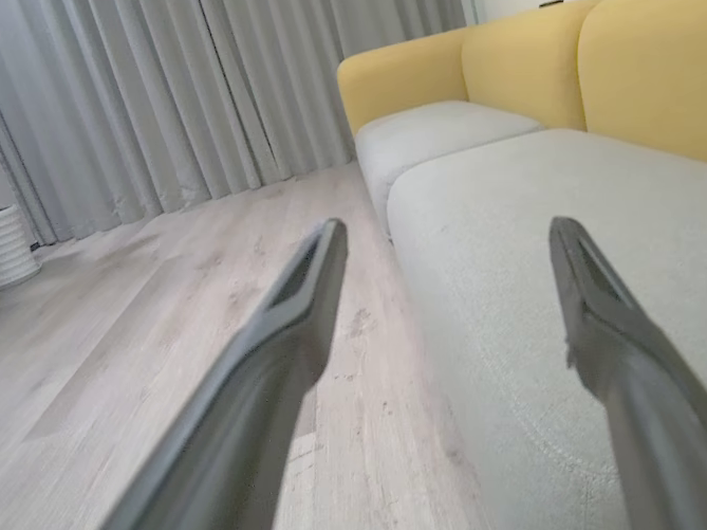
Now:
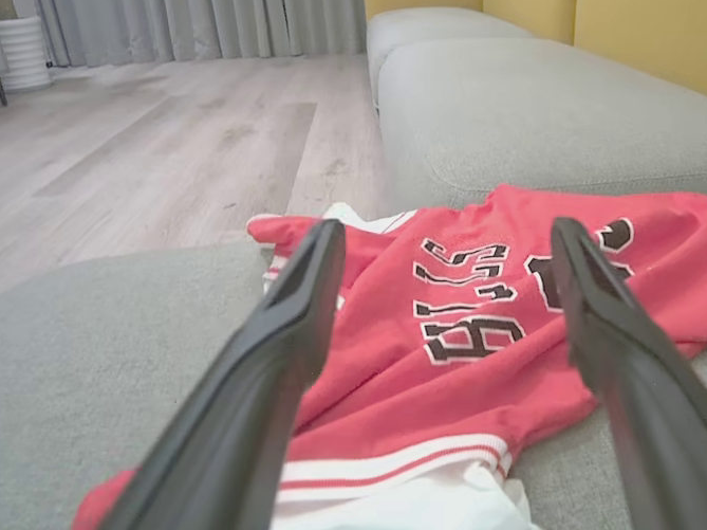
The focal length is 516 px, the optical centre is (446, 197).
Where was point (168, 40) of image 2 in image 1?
[154, 194]
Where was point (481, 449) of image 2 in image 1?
out of view
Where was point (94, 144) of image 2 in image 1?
[88, 345]
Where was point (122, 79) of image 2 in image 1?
[111, 248]
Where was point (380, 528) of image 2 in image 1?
out of view
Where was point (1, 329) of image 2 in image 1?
out of view
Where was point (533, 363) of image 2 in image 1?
out of view
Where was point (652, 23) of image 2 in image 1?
[690, 100]
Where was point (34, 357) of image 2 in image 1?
out of view
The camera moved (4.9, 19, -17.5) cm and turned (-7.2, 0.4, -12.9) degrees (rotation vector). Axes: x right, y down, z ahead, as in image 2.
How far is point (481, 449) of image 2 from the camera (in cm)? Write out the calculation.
Match in image 1: out of view, so can't triangulate
Estimated depth ~ 19.1 cm
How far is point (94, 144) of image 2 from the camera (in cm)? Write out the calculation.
Match in image 1: (88, 345)
Lens distortion: too large to triangulate
Estimated depth ~ 179.9 cm
